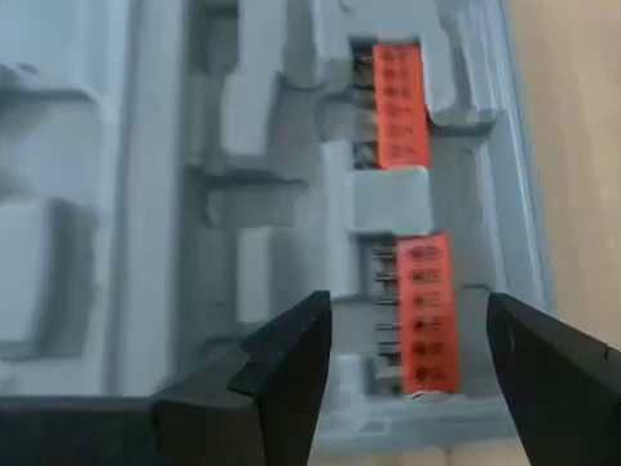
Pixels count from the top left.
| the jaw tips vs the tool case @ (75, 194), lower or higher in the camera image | Lower |
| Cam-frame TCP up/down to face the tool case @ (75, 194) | Up |
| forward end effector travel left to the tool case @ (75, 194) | 0.033 m |
